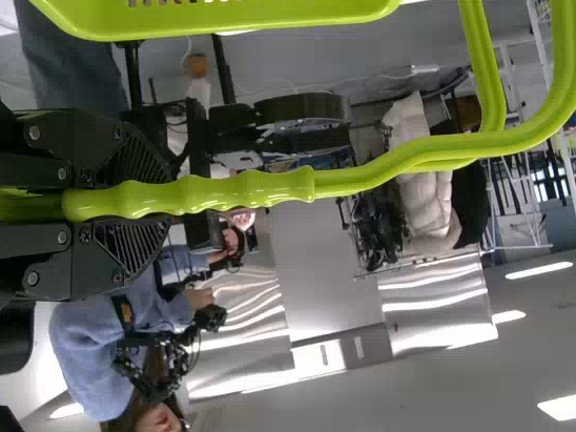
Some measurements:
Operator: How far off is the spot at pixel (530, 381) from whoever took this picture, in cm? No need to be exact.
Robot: 348 centimeters
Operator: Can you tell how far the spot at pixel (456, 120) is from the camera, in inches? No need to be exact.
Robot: 147 inches
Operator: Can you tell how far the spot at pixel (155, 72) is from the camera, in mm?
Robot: 2434 millimeters
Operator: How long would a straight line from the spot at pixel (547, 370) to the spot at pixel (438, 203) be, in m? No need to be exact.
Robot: 1.87 meters
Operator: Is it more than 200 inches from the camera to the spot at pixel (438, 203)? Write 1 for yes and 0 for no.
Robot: 0
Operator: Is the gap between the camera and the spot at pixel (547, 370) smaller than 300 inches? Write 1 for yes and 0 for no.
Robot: 1
